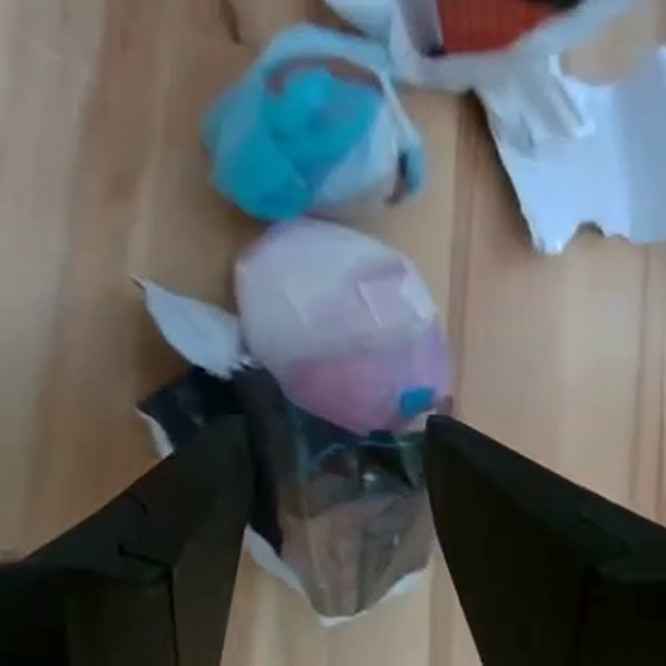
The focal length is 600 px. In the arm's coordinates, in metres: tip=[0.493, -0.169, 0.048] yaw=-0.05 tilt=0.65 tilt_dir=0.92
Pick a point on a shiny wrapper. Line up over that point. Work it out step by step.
Shiny wrapper: pixel (345, 517)
Spot straight below the gripper: (334, 444)
Error right in the image ~ 0.004 m
Error up in the image ~ -0.014 m
Image right, in the arm's axes = (cos(yaw), sin(yaw)) = (cos(-0.05), sin(-0.05)) = (0.999, -0.050)
Image up, in the arm's axes = (-sin(yaw), cos(yaw)) = (0.050, 0.999)
Move = error right * image right + error up * image up = 0.004 * (0.999, -0.050) + (-0.014) * (0.050, 0.999) = (0.003, -0.014) m
New position = tip + move = (0.493, -0.169) + (0.003, -0.014) = (0.496, -0.183) m
Length of the move = sqrt(0.003**2 + (-0.014)**2) = 0.014 m
Lined up to begin with (within 0.02 m)? 0.014 < 0.02, so yes
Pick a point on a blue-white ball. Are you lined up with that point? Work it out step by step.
Blue-white ball: pixel (300, 130)
Spot straight below the gripper: (334, 444)
Error right in the image ~ -0.004 m
Error up in the image ~ 0.064 m
Image right, in the arm's axes = (cos(yaw), sin(yaw)) = (cos(-0.05), sin(-0.05)) = (0.999, -0.050)
Image up, in the arm's axes = (-sin(yaw), cos(yaw)) = (0.050, 0.999)
Move = error right * image right + error up * image up = -0.004 * (0.999, -0.050) + 0.064 * (0.050, 0.999) = (-0.001, 0.064) m
New position = tip + move = (0.493, -0.169) + (-0.001, 0.064) = (0.492, -0.105) m
Length of the move = sqrt((-0.001)**2 + 0.064**2) = 0.064 m
Lined up (within 0.02 m)? 0.064 >= 0.02, so no
